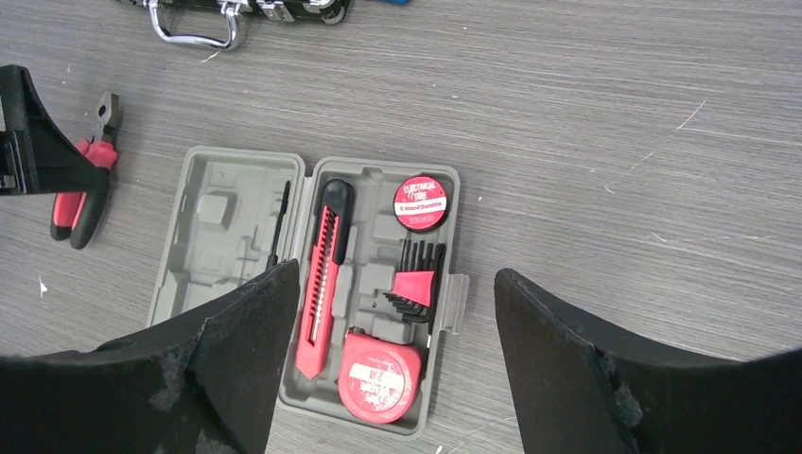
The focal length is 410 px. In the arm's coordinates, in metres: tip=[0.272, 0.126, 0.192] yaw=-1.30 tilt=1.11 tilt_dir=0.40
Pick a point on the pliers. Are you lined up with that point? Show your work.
Pliers: pixel (76, 205)
Where the gripper would land if lowered vertically: (450, 295)
Error right in the image ≈ -0.370 m
Error up in the image ≈ 0.089 m
Image right, in the arm's axes = (cos(yaw), sin(yaw)) = (cos(-1.30), sin(-1.30)) = (0.267, -0.964)
Image up, in the arm's axes = (-sin(yaw), cos(yaw)) = (0.964, 0.267)
Move = error right × image right + error up × image up = -0.370 × (0.267, -0.964) + 0.089 × (0.964, 0.267) = (-0.013, 0.380) m
New position = tip + move = (0.272, 0.126) + (-0.013, 0.380) = (0.259, 0.506) m
Length of the move = √((-0.013)² + 0.380²) = 0.380 m
Lined up (within 0.02 m)? 0.380 ≥ 0.02, so no
